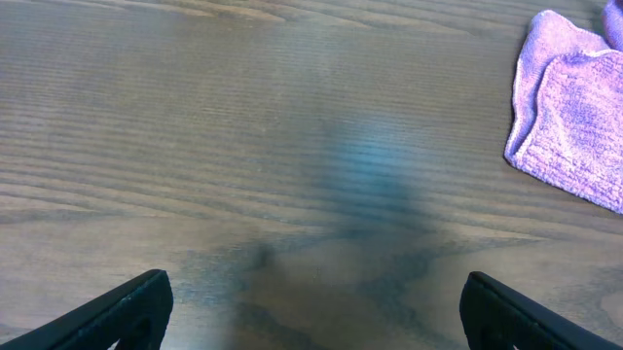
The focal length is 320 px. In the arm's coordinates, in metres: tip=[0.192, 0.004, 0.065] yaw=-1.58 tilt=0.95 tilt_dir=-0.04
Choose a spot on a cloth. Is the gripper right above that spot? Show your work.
Cloth: at (566, 139)
Where the gripper would land: (303, 312)
Gap right in the picture ≈ 0.183 m
Gap up in the picture ≈ 0.114 m
Picture right, in the arm's axes = (cos(yaw), sin(yaw)) = (cos(-1.58), sin(-1.58)) = (-0.009, -1.000)
Picture up, in the arm's axes = (-sin(yaw), cos(yaw)) = (1.000, -0.009)
Move = gap right × picture right + gap up × picture up = 0.183 × (-0.009, -1.000) + 0.114 × (1.000, -0.009) = (0.112, -0.184) m
New position = tip + move = (0.192, 0.004) + (0.112, -0.184) = (0.304, -0.180) m
Distance to move = √(0.112² + (-0.184)²) = 0.215 m
Lined up (within 0.02 m)? 0.215 ≥ 0.02, so no
